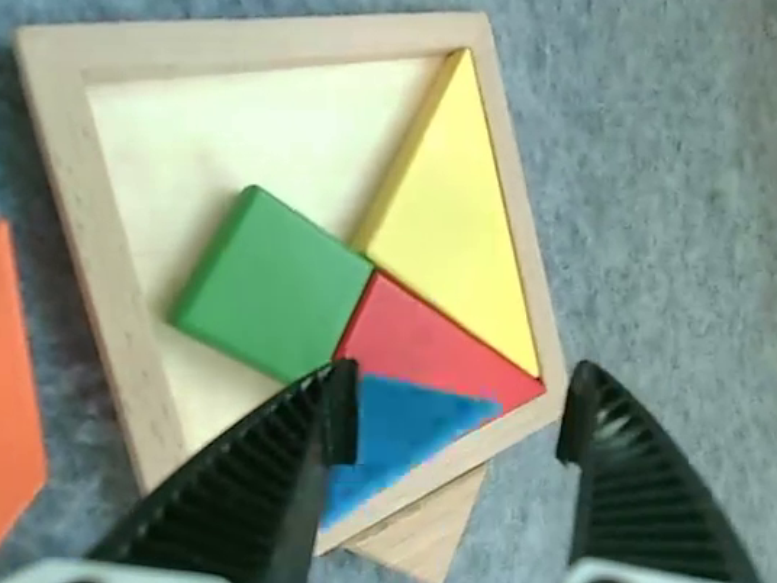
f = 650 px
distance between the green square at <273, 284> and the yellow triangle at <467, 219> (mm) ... 60
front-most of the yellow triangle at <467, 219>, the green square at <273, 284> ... green square
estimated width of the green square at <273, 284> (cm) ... 3.6
